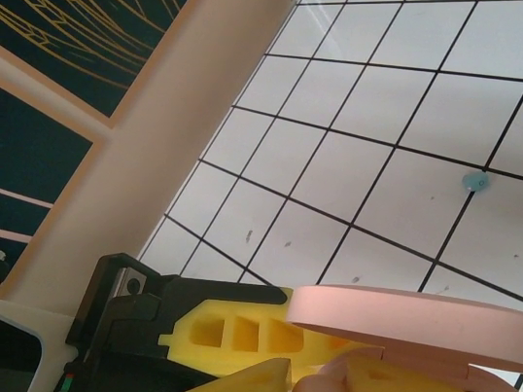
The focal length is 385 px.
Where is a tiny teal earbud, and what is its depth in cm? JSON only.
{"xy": [474, 181], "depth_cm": 35.4}
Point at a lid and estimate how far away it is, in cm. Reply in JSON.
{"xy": [437, 328], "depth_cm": 6.4}
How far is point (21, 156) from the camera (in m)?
0.50
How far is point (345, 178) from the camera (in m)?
0.44
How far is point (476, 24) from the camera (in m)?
0.42
